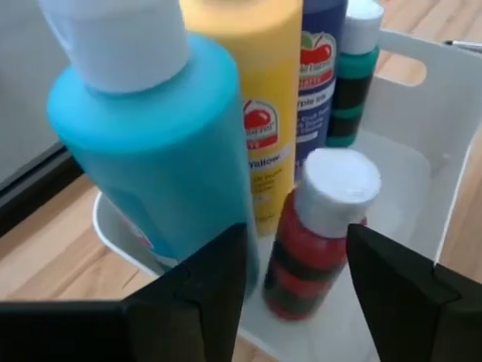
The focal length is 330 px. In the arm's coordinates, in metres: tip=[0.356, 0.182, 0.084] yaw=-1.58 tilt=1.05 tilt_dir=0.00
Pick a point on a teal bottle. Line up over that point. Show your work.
Teal bottle: at (162, 151)
Going straight down, the gripper lands at: (297, 259)
Error right in the picture ≈ -0.033 m
Error up in the picture ≈ -0.005 m (measured in the arm's xy plane; from this camera angle, the point appears above the landing spot)
Picture right, in the arm's axes = (cos(yaw), sin(yaw)) = (cos(-1.58), sin(-1.58)) = (-0.009, -1.000)
Picture up, in the arm's axes = (-sin(yaw), cos(yaw)) = (1.000, -0.009)
Move = error right × picture right + error up × picture up = -0.033 × (-0.009, -1.000) + (-0.005) × (1.000, -0.009) = (-0.005, 0.033) m
Goal = tip + move = (0.356, 0.182) + (-0.005, 0.033) = (0.351, 0.215) m
Length of the move = √((-0.005)² + 0.033²) = 0.033 m
Lined up to begin with (within 0.02 m)? 0.033 ≥ 0.02, so no
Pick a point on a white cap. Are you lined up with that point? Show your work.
White cap: at (340, 183)
Going straight down, the gripper lands at: (297, 259)
Error right in the picture ≈ 0.013 m
Error up in the picture ≈ 0.012 m
Picture right, in the arm's axes = (cos(yaw), sin(yaw)) = (cos(-1.58), sin(-1.58)) = (-0.009, -1.000)
Picture up, in the arm's axes = (-sin(yaw), cos(yaw)) = (1.000, -0.009)
Move = error right × picture right + error up × picture up = 0.013 × (-0.009, -1.000) + 0.012 × (1.000, -0.009) = (0.012, -0.013) m
Goal = tip + move = (0.356, 0.182) + (0.012, -0.013) = (0.368, 0.169) m
Length of the move = √(0.012² + (-0.013)²) = 0.018 m
Lined up (within 0.02 m)? 0.018 < 0.02, so yes
